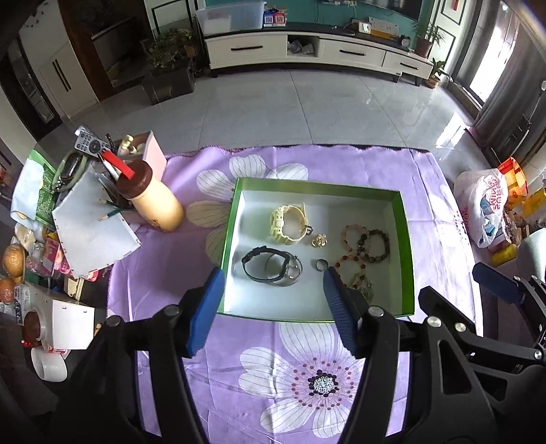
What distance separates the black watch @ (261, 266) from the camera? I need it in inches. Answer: 13.0 in
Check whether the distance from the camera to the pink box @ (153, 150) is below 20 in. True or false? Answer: True
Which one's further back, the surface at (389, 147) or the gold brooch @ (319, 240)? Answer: The surface at (389, 147)
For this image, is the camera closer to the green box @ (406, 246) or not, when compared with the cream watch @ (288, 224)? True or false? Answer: True
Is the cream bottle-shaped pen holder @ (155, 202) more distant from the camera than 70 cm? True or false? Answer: False
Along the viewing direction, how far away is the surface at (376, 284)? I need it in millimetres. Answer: 311 mm
